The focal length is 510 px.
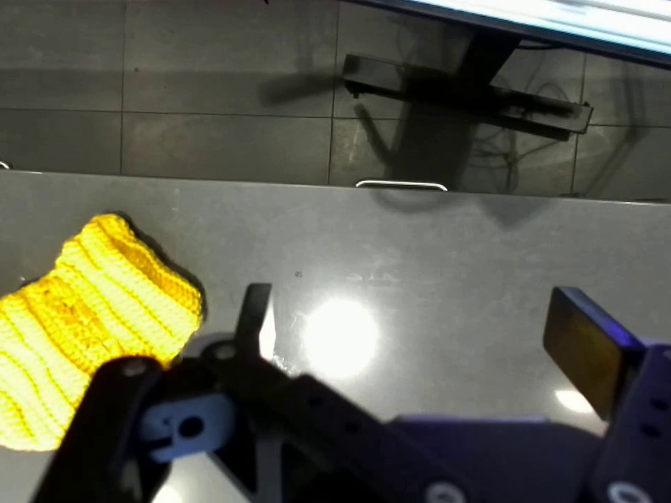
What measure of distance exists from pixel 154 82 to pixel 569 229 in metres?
1.272

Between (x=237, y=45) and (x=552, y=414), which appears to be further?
(x=237, y=45)

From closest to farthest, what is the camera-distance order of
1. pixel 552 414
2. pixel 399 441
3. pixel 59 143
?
1. pixel 399 441
2. pixel 552 414
3. pixel 59 143

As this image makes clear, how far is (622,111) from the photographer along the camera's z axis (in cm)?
123.5

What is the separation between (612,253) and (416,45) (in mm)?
1013

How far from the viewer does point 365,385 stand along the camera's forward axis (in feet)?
1.491

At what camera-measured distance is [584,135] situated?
1250mm

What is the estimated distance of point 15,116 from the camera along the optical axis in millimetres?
1460

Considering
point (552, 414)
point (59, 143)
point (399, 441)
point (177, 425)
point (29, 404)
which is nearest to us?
point (399, 441)

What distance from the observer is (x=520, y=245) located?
1.392 feet

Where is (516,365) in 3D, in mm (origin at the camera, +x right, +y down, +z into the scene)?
(149, 94, 431)

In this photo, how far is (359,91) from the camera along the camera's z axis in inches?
51.60

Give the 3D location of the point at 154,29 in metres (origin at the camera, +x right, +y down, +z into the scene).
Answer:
(-0.495, -0.605, 1.383)

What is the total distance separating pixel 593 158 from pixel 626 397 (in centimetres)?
131.0

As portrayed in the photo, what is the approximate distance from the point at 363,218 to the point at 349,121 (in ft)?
3.072

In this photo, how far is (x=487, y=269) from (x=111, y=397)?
14.70 inches

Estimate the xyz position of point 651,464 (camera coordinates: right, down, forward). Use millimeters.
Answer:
(46, 31, 76)

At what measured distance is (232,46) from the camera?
4.447ft

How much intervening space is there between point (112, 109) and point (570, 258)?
4.420 feet

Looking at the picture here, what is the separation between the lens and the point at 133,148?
1416 mm

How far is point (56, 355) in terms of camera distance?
1.471 feet

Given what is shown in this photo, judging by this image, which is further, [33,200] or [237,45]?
[237,45]

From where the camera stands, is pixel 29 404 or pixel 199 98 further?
pixel 199 98
